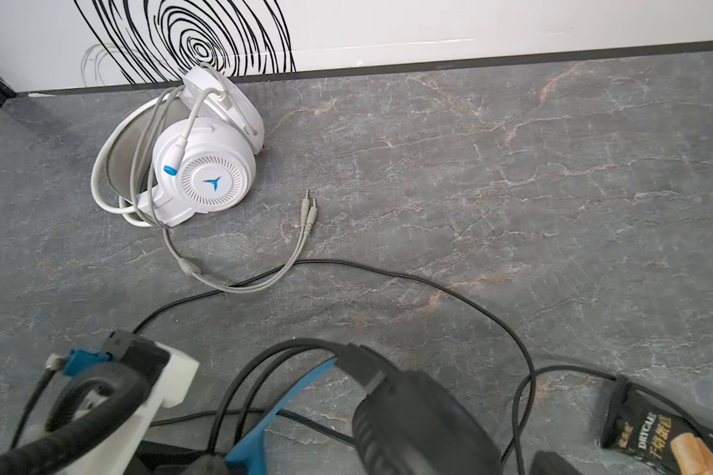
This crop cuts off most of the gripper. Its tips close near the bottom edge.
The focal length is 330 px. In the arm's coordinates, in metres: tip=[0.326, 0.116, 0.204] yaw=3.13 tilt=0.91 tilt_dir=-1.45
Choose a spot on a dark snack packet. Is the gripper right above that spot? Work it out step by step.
Dark snack packet: pixel (645, 432)
Spot straight below the gripper: (414, 453)
Gap right in the image ≈ 0.168 m
Gap up in the image ≈ 0.013 m
Image right, in the arm's axes = (cos(yaw), sin(yaw)) = (cos(3.13), sin(3.13)) = (-1.000, 0.012)
Image up, in the arm's axes = (-sin(yaw), cos(yaw)) = (-0.012, -1.000)
Move = gap right × image right + gap up × image up = 0.168 × (-1.000, 0.012) + 0.013 × (-0.012, -1.000) = (-0.168, -0.011) m
Target = tip + move = (0.326, 0.116) + (-0.168, -0.011) = (0.158, 0.105) m
Distance to move = √((-0.168)² + (-0.011)²) = 0.168 m
Lined up (within 0.02 m)? 0.168 ≥ 0.02, so no
